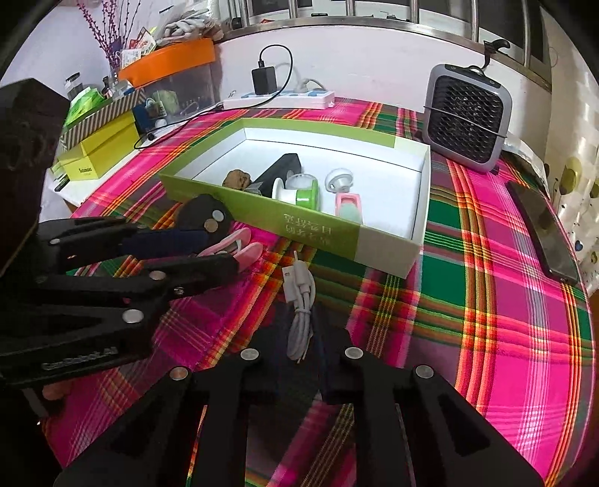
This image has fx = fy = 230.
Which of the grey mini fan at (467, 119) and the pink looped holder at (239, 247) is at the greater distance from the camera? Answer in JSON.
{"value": "grey mini fan"}
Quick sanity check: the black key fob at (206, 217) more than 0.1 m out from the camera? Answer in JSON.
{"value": true}
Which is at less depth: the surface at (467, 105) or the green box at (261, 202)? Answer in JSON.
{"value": "green box at (261, 202)"}
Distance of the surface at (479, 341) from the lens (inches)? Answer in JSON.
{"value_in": 4.1}
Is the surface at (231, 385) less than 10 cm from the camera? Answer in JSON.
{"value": true}
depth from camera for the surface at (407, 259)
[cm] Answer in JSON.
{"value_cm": 12.7}
